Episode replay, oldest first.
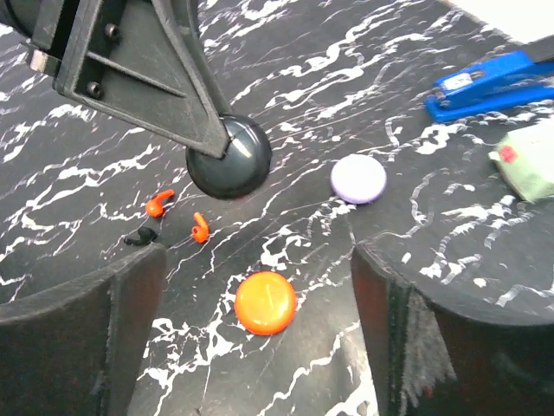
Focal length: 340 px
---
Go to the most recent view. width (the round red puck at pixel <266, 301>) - 50 mm.
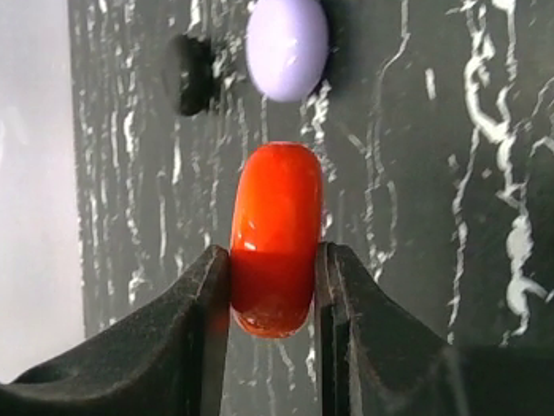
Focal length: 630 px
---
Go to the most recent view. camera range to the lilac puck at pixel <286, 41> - 251 mm.
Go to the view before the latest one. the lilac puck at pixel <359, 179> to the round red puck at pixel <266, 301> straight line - 137 mm.
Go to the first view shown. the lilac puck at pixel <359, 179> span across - 51 mm.
